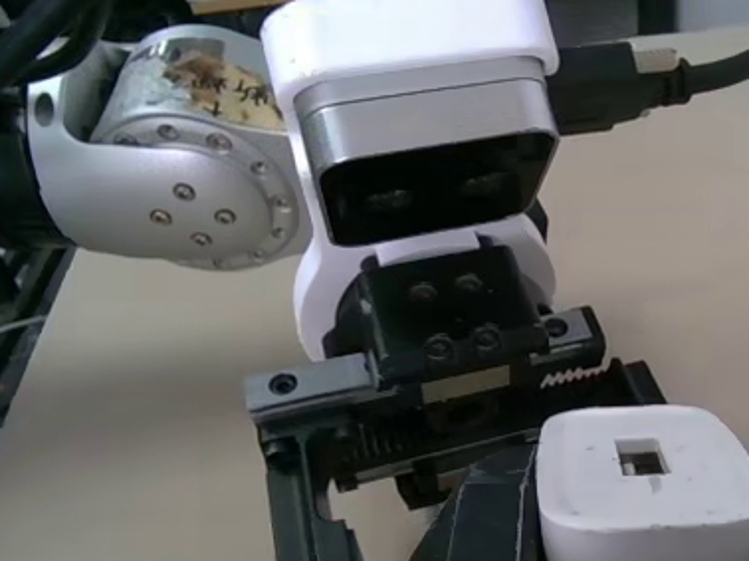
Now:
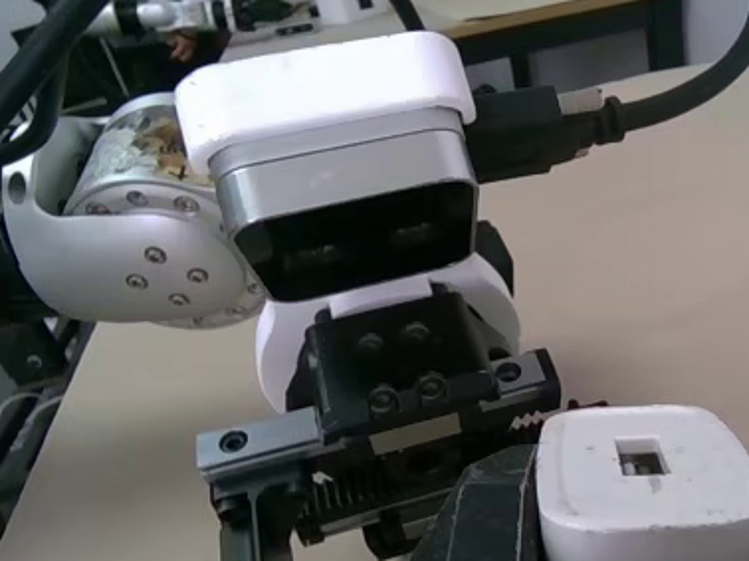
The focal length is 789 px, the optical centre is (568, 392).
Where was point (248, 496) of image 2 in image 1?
[297, 439]
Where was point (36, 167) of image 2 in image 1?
[65, 90]
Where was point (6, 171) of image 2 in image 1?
[33, 90]
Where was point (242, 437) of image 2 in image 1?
[291, 380]
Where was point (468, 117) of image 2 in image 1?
[550, 69]
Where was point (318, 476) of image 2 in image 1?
[359, 423]
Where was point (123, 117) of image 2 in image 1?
[151, 47]
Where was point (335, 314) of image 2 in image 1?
[383, 261]
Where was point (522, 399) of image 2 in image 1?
[568, 355]
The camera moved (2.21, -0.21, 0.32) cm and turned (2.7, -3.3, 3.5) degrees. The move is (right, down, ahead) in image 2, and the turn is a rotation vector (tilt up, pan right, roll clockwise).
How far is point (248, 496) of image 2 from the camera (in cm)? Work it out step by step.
Same point in image 1: (297, 439)
Lens distortion: small
With the camera's turn undone = (297, 439) rotated by (-2.7, 3.3, -3.5) degrees = (350, 490)
Disparity in x = 350 - 248 = 102 px
Pixels from centre = 350 - 568 = -218 px
Depth = (focal length * move right - pixels from centre * move ahead) / disparity = (789 * 2.21 - (-218) * 0.32) / 102 = (1743.69 - (-69.76)) / 102 = 1813.45 / 102 = 17.8 cm
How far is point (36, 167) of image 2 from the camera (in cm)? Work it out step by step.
Same point in image 1: (65, 90)
Lens distortion: small
With the camera's turn undone = (65, 90) rotated by (-2.7, 3.3, -3.5) degrees = (118, 169)
Disparity in x = 118 - 36 = 82 px
Pixels from centre = 118 - 568 = -450 px
Depth = (focal length * move right - pixels from centre * move ahead) / disparity = (789 * 2.21 - (-450) * 0.32) / 82 = (1743.69 - (-144)) / 82 = 1887.69 / 82 = 23.0 cm
